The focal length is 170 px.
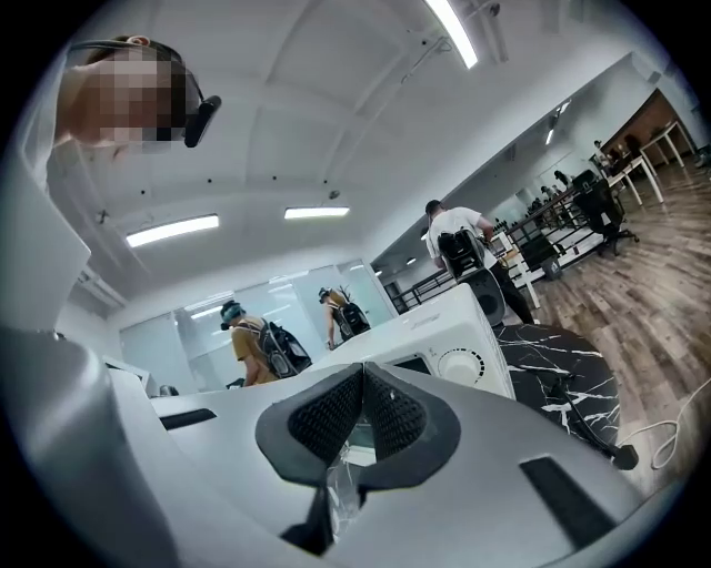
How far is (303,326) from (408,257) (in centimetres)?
341.1

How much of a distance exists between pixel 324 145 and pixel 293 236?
202.5cm

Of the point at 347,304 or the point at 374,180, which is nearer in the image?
the point at 347,304

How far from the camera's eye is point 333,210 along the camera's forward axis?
288.0cm

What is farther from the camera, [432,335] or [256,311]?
[256,311]

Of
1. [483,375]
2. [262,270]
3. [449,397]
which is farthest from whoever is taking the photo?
[262,270]

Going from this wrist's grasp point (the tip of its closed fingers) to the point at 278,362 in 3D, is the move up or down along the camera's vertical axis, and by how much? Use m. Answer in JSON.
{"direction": "down", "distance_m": 0.468}

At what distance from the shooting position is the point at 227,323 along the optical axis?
110.1 cm

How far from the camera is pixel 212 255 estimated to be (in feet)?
8.855

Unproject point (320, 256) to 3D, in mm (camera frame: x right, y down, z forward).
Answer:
(-1026, -642, 3966)

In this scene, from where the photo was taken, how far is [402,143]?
267.9cm

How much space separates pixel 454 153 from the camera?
2.343 m

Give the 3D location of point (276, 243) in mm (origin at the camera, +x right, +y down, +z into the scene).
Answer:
(-1963, -902, 3497)

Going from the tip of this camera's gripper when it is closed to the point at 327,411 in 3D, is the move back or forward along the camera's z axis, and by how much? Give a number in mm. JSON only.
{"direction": "back", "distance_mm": 35}

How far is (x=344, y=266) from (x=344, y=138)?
279.9 cm

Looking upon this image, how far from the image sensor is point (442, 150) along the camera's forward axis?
244.1cm

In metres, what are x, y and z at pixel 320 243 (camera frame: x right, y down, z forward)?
(-1.090, -1.025, 4.180)

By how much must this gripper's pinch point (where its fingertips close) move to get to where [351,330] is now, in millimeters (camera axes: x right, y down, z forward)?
(-128, 507, 1854)

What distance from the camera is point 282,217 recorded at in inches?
125.14

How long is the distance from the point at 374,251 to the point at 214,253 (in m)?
3.720

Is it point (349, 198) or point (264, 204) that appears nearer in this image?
point (264, 204)

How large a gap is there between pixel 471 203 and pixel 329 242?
3.695m

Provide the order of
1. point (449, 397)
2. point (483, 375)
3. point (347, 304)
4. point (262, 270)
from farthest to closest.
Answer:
point (262, 270) → point (347, 304) → point (483, 375) → point (449, 397)

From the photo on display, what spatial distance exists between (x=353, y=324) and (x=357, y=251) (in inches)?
119.26

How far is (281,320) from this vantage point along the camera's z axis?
9.342 feet

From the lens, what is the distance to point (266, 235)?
3299 millimetres

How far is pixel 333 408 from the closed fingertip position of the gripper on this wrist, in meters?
0.035
